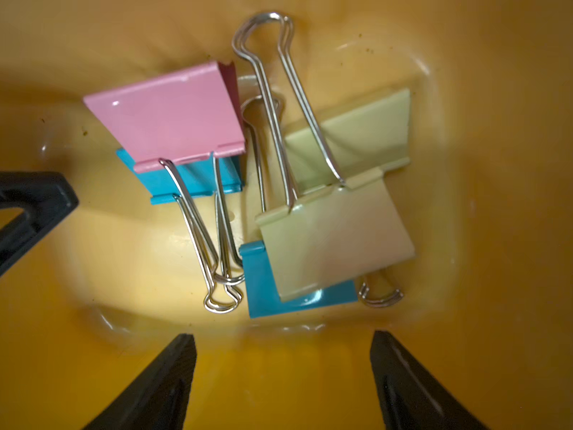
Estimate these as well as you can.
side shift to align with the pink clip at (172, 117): 4.2 centimetres to the left
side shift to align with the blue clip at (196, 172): 4.0 centimetres to the left
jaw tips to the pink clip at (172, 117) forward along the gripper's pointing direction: 3.6 centimetres
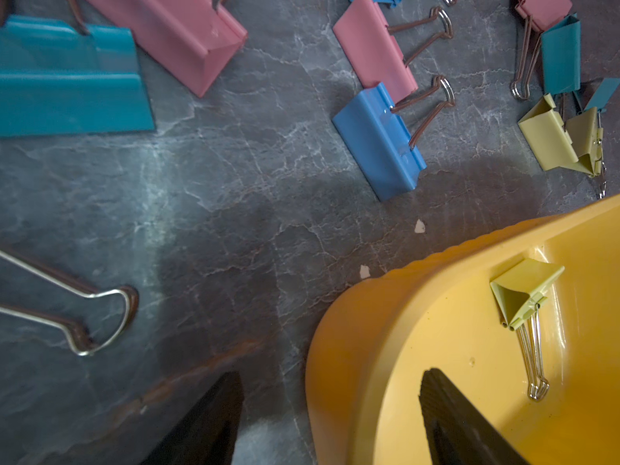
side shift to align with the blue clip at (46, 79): 8.0 centimetres to the left
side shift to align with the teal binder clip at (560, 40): 19.6 centimetres to the right
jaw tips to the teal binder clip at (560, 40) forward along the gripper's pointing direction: 20.8 centimetres
